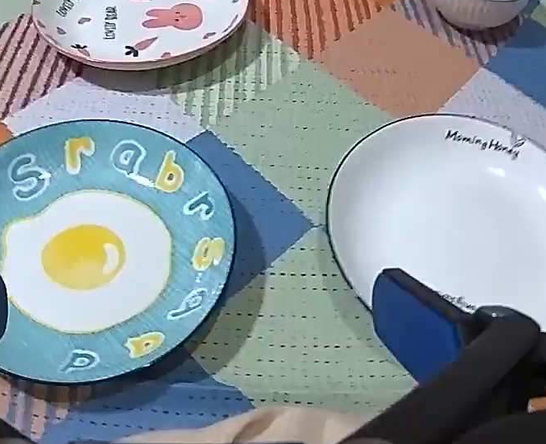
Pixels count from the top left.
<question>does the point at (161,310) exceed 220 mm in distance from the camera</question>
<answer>yep</answer>
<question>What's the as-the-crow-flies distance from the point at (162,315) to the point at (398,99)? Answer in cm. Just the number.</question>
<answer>27.5</answer>
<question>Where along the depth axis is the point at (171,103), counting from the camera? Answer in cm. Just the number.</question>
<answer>48.6</answer>
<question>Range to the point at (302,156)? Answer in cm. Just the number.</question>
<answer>46.2</answer>
